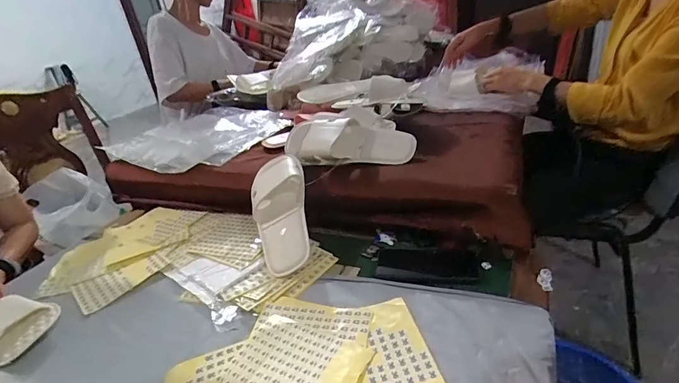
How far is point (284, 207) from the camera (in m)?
0.698
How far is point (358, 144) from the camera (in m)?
0.778
